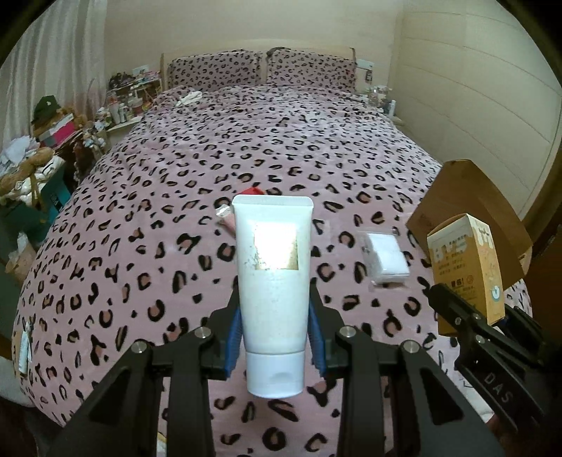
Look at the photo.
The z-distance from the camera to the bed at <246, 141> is 61.4 cm.
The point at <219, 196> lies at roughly 43.7 cm from the camera.
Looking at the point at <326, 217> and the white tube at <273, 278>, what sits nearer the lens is the white tube at <273, 278>.
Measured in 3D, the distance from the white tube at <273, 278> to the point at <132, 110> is 191.4 cm.
